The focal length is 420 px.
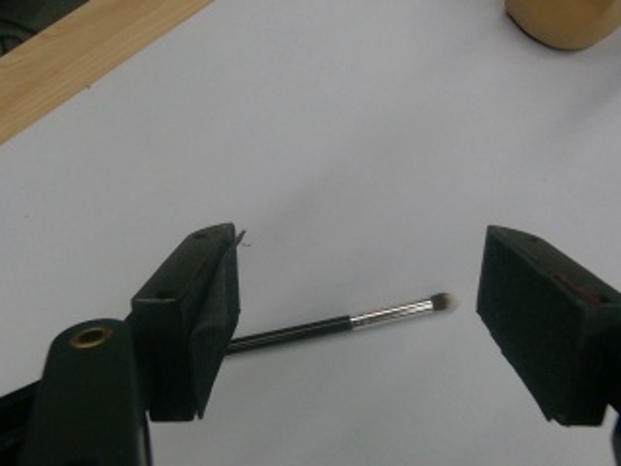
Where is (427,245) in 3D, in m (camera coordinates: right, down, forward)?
(0.061, 0.007, 0.219)

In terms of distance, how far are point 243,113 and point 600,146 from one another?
0.675ft

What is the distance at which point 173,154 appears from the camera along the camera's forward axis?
25.5 centimetres

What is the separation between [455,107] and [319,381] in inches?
6.77

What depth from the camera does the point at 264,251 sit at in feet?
0.746

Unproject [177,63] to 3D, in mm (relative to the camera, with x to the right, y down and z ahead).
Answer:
(-88, -113, 281)

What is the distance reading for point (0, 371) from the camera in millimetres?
218

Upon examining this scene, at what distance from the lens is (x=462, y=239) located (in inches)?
8.57

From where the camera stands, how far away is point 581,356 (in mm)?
67

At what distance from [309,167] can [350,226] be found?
0.043 metres

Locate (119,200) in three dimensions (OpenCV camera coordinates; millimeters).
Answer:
(-112, -19, 248)

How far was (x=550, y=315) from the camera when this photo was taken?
7.4cm

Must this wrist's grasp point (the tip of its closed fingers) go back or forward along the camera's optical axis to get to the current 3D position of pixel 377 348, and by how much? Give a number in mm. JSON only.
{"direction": "forward", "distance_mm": 90}

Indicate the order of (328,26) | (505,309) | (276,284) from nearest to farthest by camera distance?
1. (505,309)
2. (276,284)
3. (328,26)

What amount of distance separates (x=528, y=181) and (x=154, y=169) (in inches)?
8.41

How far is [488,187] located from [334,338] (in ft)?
0.380

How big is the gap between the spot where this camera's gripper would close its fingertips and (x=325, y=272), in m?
0.107

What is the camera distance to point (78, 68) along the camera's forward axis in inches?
12.40

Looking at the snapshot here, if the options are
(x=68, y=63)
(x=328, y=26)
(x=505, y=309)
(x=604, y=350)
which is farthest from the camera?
(x=68, y=63)

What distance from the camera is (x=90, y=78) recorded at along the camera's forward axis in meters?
0.310

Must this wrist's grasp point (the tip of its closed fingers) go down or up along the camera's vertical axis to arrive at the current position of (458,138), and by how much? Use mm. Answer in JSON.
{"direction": "up", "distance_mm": 61}

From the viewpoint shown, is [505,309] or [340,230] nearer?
[505,309]

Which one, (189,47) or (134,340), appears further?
(189,47)

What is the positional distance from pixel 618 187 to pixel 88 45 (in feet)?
1.207

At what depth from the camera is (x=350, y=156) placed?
0.242m

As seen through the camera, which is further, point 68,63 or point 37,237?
point 68,63

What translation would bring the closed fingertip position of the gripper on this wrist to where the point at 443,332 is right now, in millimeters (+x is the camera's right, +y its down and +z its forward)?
(53, 41, 89)
